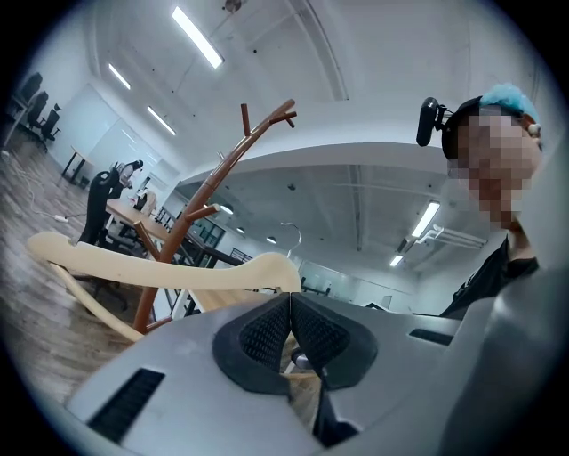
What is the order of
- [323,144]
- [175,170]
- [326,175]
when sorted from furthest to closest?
[175,170] → [326,175] → [323,144]

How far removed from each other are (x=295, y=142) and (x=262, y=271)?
1.486 meters

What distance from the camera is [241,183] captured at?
4464mm

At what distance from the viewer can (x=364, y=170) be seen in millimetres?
2243

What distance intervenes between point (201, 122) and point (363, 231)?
229.55 inches

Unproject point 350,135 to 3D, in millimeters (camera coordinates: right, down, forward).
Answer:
(533, -761, 937)

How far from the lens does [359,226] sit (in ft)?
12.517

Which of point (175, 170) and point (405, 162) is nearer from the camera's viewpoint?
point (405, 162)

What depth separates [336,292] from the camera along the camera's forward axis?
5.297m

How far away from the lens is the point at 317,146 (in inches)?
40.14

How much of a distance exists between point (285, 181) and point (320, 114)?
2.029 m

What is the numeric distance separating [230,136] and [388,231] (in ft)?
16.548

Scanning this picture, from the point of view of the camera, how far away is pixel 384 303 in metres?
3.619

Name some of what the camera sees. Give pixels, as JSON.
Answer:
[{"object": "hanger", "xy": [161, 272]}]

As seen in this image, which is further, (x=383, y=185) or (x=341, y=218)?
(x=341, y=218)

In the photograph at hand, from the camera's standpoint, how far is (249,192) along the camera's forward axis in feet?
15.798

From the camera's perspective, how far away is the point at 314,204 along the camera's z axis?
3895 millimetres

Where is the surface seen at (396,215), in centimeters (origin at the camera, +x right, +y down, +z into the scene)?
(269.5, -28.7, 275.4)
